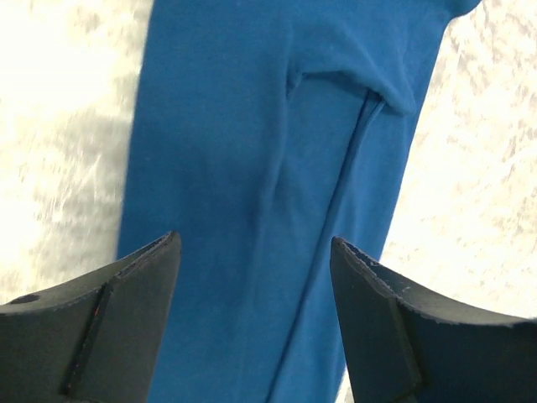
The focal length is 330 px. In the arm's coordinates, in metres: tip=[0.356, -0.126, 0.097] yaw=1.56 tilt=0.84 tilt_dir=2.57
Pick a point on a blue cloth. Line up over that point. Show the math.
Blue cloth: pixel (278, 108)
Spot straight below the gripper: (196, 208)
Offset right in the picture ≈ 0.059 m
Offset up in the picture ≈ 0.066 m
Picture right, in the arm's axes = (cos(yaw), sin(yaw)) = (cos(1.56), sin(1.56)) = (0.011, 1.000)
Picture up, in the arm's axes = (-sin(yaw), cos(yaw)) = (-1.000, 0.011)
Move = offset right · picture right + offset up · picture up = 0.059 · (0.011, 1.000) + 0.066 · (-1.000, 0.011) = (-0.065, 0.060) m
New position = tip + move = (0.356, -0.126) + (-0.065, 0.060) = (0.291, -0.066) m
Distance to move = √((-0.065)² + 0.060²) = 0.088 m
Already lined up (within 0.02 m)? 0.088 ≥ 0.02, so no
